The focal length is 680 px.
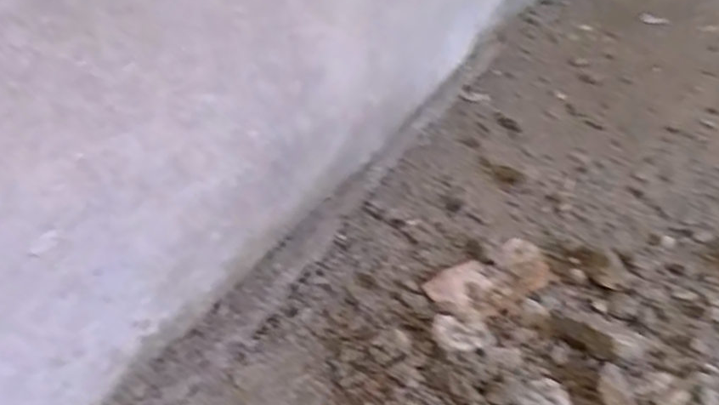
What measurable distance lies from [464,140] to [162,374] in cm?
60.3

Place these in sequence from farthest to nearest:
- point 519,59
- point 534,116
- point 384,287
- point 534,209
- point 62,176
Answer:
point 519,59 → point 534,116 → point 534,209 → point 384,287 → point 62,176

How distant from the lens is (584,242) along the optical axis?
868 millimetres

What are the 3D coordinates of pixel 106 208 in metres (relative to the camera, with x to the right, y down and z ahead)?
(-0.215, 0.005, 0.577)

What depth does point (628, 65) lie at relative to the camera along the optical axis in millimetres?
1302

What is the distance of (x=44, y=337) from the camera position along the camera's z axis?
1.846 feet

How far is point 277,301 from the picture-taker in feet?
2.62

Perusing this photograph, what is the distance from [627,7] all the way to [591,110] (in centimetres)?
51.5

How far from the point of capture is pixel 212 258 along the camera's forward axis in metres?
0.73

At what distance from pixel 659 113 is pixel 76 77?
96.0 centimetres

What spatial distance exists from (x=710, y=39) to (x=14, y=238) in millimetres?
1334

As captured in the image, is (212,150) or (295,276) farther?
(295,276)

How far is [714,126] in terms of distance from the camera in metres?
1.12

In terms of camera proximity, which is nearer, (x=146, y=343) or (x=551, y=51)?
(x=146, y=343)

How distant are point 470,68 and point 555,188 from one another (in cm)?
37.3

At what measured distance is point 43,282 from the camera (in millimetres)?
541

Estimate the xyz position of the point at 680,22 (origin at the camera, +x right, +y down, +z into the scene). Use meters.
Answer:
(0.680, -0.381, 1.454)

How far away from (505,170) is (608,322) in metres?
0.32

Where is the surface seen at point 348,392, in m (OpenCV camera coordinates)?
(-0.011, 0.194, 0.692)

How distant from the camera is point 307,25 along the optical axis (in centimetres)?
76.6

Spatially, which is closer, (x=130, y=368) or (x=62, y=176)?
(x=62, y=176)

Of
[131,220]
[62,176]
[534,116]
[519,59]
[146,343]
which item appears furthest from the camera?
[519,59]

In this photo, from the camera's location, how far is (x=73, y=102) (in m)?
0.51
